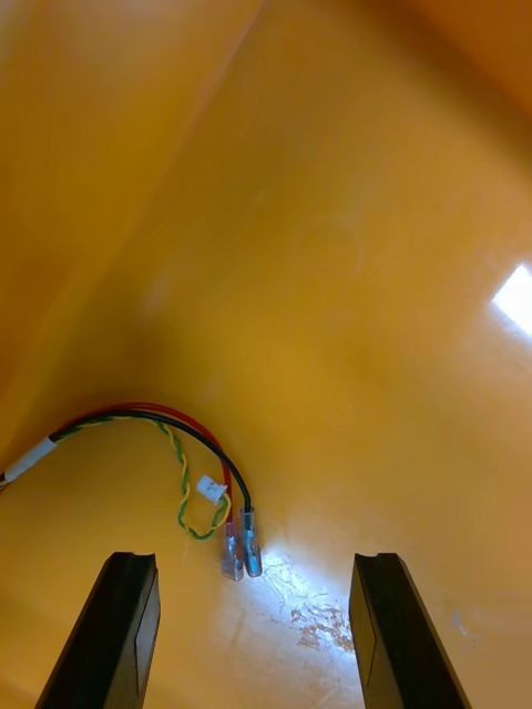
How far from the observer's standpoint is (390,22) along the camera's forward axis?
0.336ft

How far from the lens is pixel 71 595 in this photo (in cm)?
16.0

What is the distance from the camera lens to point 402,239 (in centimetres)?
11.6

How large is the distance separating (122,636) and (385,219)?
11.0cm

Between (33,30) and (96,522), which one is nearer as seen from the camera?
(33,30)

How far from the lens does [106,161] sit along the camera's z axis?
0.380 ft

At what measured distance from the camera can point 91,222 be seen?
0.397 ft

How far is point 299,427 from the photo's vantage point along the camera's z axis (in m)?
0.134

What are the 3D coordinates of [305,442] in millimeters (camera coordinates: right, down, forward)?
(15, 27, 135)

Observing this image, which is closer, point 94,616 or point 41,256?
point 94,616

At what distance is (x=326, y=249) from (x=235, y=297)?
28 mm

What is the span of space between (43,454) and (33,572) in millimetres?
53

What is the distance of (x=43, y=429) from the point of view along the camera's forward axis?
5.53 inches

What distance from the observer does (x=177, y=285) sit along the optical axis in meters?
0.124

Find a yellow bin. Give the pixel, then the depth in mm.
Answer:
(333, 222), 116 mm

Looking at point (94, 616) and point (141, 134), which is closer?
point (94, 616)

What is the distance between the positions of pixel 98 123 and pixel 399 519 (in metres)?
0.146

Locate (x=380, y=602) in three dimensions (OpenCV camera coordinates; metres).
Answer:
(0.025, 0.049, 0.086)
